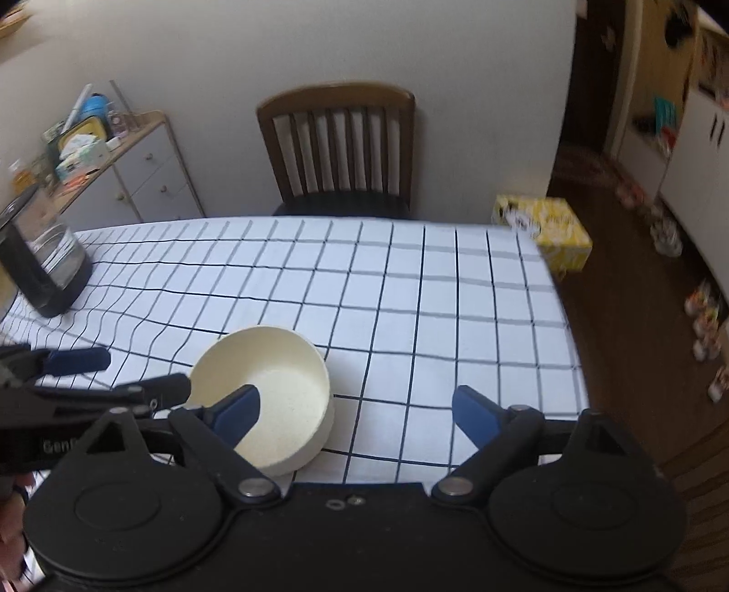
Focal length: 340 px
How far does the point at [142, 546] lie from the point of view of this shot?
Around 1.4 in.

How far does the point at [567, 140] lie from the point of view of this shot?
Around 80.6 in.

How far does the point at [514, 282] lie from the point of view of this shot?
Around 13.1 in.

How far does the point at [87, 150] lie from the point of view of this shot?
Around 24.7 in.

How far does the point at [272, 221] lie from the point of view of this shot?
Around 17.0 in.

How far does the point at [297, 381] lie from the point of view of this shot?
Around 10.9 in.

